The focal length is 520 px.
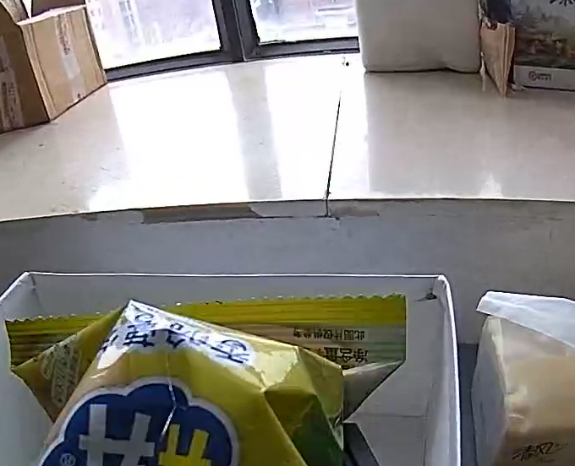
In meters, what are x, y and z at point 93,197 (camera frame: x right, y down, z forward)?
(-0.164, -0.033, 0.422)

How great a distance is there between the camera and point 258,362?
9.4 centimetres

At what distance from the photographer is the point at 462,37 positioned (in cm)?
62.2

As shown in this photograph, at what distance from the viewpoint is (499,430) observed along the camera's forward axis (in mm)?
259

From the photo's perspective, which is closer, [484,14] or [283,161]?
[283,161]

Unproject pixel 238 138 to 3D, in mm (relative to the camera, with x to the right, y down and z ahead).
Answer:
(-46, -92, 500)

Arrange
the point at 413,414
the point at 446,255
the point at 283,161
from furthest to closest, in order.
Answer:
the point at 283,161, the point at 446,255, the point at 413,414

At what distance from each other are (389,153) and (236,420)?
37.0 cm

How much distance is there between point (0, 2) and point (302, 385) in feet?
2.395

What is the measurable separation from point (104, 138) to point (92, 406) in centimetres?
54.3

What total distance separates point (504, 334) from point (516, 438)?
0.068m

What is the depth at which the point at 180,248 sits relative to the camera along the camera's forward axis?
1.303 ft

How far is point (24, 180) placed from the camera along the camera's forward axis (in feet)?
1.633

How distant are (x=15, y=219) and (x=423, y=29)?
1.747 ft

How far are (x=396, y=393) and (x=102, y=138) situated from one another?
17.18 inches

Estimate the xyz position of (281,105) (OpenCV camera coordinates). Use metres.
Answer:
(-0.005, -0.144, 0.580)

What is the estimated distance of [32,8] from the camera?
2.709 ft

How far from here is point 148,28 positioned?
882mm

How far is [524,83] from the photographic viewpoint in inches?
22.57

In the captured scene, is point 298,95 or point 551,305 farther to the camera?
point 298,95

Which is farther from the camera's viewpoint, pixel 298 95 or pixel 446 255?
pixel 298 95

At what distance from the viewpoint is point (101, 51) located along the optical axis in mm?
906

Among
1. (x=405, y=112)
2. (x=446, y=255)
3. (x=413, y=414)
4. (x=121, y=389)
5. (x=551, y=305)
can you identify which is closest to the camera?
(x=121, y=389)
